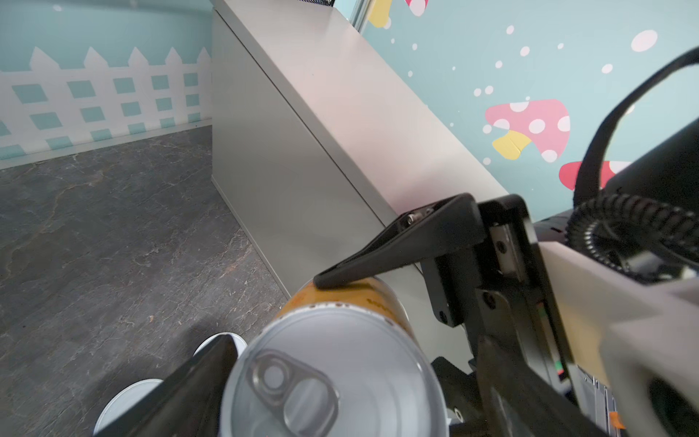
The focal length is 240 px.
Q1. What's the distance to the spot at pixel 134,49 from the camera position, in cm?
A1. Approx. 44.2 centimeters.

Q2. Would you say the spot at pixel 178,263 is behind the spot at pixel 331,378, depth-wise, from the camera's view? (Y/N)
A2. Y.

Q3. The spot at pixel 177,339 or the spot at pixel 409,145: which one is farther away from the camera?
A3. The spot at pixel 177,339.

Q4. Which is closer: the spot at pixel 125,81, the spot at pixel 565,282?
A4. The spot at pixel 565,282.

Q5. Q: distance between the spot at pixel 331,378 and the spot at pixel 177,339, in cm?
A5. Approx. 42.6 centimeters.

